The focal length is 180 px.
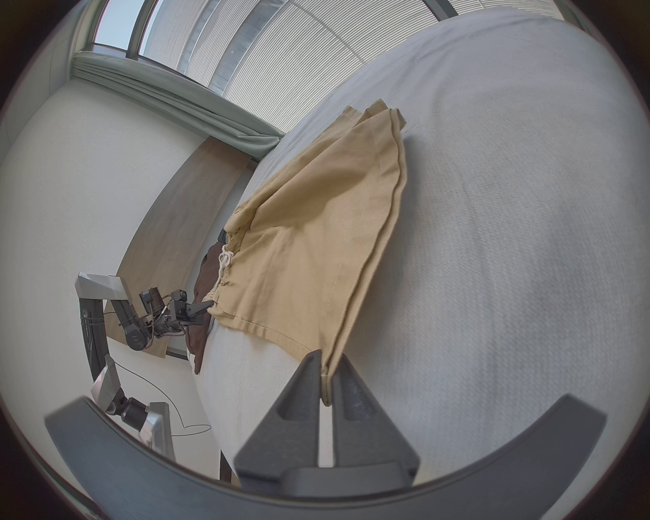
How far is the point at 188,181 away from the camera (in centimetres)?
89.1

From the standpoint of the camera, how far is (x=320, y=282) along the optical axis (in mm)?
146

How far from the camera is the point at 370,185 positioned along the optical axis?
0.13 meters

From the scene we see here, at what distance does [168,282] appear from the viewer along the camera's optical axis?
74.5 cm

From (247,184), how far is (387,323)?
134.7 centimetres

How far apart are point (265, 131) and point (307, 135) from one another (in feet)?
2.69

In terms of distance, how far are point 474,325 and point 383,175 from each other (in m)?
0.12

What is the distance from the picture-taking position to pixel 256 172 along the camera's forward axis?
1.02 metres

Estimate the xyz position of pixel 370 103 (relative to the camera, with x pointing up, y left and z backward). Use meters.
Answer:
(0.302, -0.090, -0.259)

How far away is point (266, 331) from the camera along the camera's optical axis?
0.18 metres

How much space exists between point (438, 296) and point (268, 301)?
0.550 ft

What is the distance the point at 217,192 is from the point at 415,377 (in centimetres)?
130.2

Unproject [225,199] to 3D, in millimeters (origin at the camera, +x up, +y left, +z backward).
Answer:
(407, 648, -1036)

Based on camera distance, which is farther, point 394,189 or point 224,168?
point 224,168

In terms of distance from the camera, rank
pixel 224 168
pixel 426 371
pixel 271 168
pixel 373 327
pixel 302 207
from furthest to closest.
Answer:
pixel 224 168 → pixel 271 168 → pixel 302 207 → pixel 373 327 → pixel 426 371

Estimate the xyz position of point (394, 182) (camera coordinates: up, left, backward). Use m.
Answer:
(0.056, -0.052, -0.115)

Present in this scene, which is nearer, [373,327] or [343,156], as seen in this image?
[373,327]

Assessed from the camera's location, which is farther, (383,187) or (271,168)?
(271,168)

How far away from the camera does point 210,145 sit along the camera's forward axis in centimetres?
100.6

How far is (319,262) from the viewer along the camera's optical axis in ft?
0.51

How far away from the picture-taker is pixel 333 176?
0.516 feet

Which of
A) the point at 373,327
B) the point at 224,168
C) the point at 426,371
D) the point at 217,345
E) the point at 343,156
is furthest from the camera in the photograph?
the point at 224,168

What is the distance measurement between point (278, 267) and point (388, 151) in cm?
16.1
